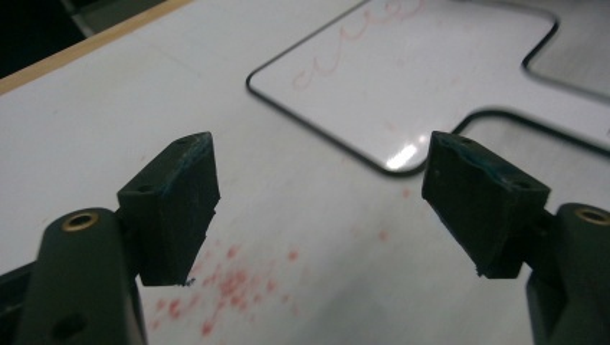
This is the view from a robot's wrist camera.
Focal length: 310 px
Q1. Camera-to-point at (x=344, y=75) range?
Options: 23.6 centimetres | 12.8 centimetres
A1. 23.6 centimetres

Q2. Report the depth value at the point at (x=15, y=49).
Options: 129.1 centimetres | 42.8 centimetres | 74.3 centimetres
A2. 129.1 centimetres

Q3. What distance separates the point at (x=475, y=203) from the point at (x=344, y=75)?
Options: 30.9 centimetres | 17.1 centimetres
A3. 17.1 centimetres

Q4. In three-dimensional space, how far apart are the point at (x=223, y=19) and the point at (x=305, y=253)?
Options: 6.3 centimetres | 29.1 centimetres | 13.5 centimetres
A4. 29.1 centimetres

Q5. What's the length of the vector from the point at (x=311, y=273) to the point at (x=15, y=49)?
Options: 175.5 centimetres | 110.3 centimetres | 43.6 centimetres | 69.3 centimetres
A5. 175.5 centimetres

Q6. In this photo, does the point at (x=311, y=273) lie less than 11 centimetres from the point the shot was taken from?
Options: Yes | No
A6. No

